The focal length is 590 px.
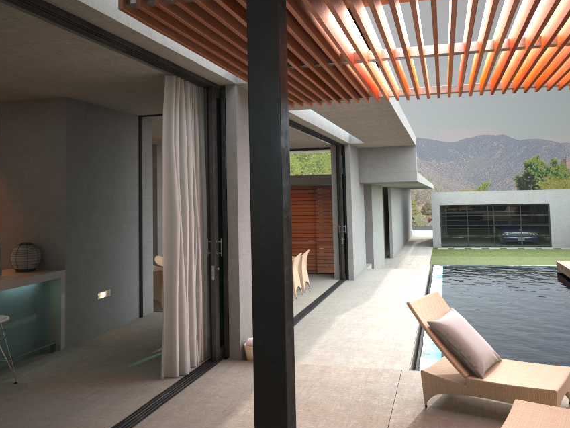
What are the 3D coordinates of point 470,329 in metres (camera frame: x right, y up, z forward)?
(1.56, -0.96, 5.18)

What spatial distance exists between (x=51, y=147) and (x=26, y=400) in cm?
304

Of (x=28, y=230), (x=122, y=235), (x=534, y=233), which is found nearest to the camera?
(x=28, y=230)

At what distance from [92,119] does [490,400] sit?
18.1 ft

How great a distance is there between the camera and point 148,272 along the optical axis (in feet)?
29.5

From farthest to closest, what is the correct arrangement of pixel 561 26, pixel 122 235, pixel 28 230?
pixel 122 235
pixel 28 230
pixel 561 26

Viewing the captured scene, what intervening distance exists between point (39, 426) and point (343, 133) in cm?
996

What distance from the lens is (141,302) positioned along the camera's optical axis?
8.78 meters

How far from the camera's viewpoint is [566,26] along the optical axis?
13.3 ft

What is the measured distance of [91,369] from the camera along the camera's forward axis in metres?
6.15

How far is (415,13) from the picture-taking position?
11.1 ft

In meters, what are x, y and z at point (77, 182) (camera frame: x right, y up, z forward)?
(-2.54, 0.39, 7.21)

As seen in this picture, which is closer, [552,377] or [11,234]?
[552,377]

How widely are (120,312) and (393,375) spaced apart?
13.2 ft

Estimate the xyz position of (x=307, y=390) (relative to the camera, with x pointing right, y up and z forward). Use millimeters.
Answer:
(200, -1556, 5475)

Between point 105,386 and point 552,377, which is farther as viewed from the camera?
point 105,386

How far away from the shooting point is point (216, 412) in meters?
4.97

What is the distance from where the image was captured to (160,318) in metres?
8.66

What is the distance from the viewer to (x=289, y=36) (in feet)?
13.3

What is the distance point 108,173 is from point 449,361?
4.91 metres

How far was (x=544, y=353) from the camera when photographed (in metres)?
7.75

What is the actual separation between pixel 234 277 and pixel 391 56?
10.0 feet
